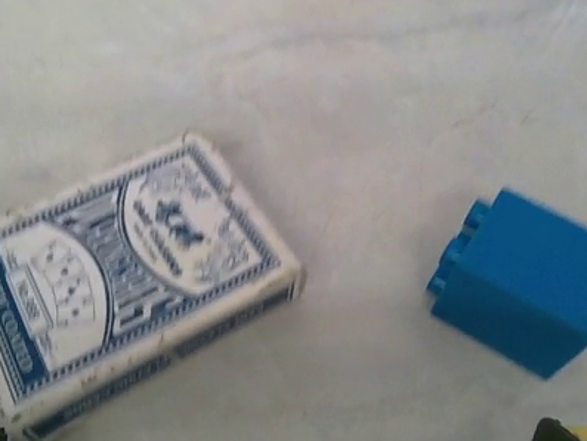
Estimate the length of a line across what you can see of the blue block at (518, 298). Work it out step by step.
Real span ~ 4.2 cm
Endpoints: (494, 347), (559, 216)
Apparent span = sqrt((559 - 494)**2 + (347 - 216)**2) = 146 px
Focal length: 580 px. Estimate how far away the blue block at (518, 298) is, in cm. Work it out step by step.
Depth = focal length * real span / apparent span = 580 * 4.2 / 146 = 16.7 cm
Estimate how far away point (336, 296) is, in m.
0.18
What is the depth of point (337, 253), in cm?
19.3
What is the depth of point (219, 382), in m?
0.17
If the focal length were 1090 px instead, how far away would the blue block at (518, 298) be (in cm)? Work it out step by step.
Depth = focal length * real span / apparent span = 1090 * 4.2 / 146 = 31.4 cm
